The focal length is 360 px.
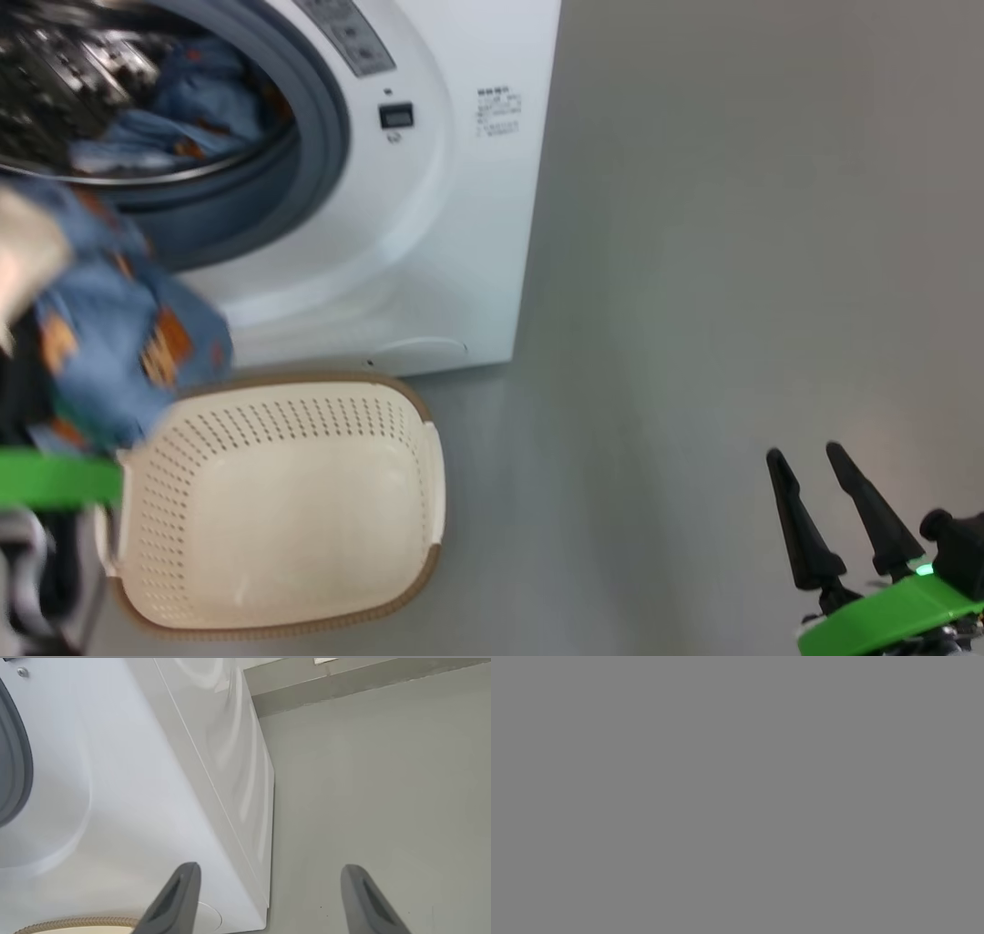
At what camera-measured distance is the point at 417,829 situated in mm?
573

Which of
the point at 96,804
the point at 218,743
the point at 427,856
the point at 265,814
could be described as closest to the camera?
the point at 96,804

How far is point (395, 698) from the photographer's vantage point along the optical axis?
91.8 cm

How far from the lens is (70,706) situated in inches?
12.32

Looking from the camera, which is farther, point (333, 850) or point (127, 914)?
point (333, 850)

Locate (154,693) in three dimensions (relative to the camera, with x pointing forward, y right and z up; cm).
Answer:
(31.4, -7.9, 8.8)

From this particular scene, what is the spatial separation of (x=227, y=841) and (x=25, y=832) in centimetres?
25.1

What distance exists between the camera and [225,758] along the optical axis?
0.466 meters

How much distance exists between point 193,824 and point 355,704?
0.734 metres

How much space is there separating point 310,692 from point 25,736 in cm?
78.4

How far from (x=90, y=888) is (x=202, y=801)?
0.225m

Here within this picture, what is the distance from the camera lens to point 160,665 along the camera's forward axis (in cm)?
33.3

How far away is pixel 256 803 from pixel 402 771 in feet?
1.041

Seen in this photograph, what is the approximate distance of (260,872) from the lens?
52.9 centimetres

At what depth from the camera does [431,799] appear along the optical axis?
24.19 inches

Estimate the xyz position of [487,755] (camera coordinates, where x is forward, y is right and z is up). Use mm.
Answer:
(650, 458, 78)

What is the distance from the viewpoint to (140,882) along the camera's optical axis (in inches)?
17.90

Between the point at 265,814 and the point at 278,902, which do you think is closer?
the point at 278,902

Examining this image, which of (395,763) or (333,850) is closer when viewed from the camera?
(333,850)

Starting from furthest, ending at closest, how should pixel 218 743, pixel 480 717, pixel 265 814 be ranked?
1. pixel 480 717
2. pixel 265 814
3. pixel 218 743

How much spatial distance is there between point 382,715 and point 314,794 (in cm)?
31.4

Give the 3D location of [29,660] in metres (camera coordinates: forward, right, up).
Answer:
(0.301, -0.178, 0.112)

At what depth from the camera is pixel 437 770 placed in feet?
2.192
